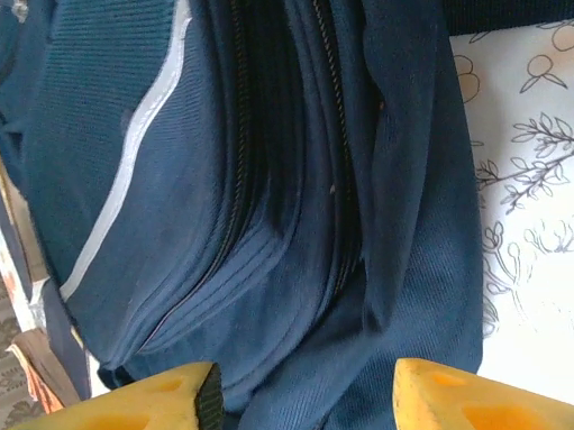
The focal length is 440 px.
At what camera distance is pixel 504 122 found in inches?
5.09

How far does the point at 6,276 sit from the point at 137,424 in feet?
2.280

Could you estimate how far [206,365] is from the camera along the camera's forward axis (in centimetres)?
8.6

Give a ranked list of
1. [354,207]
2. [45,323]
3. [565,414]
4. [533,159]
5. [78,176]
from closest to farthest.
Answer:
1. [565,414]
2. [354,207]
3. [533,159]
4. [78,176]
5. [45,323]

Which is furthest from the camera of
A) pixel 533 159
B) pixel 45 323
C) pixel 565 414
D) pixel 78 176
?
pixel 45 323

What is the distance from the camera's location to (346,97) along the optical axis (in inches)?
3.84

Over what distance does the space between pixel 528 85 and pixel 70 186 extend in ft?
0.697

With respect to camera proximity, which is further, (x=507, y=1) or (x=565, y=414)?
(x=507, y=1)

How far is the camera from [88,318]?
0.242 meters

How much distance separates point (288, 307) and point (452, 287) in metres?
0.047

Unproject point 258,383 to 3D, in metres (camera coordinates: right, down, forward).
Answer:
(-0.009, 0.051, 0.134)

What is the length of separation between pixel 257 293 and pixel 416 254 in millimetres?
48

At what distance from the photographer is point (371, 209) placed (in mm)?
100

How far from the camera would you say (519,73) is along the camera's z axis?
4.86 inches

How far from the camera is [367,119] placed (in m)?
0.097

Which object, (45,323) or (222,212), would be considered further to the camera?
(45,323)

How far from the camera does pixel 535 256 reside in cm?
13.2

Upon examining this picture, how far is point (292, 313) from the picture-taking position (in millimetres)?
117

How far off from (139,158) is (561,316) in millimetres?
146

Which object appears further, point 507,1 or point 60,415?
point 507,1

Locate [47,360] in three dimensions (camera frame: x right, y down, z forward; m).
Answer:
(-0.280, 0.171, 0.518)

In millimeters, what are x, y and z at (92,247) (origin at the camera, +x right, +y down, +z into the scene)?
(-96, 16, 220)

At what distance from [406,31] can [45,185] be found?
9.10 inches
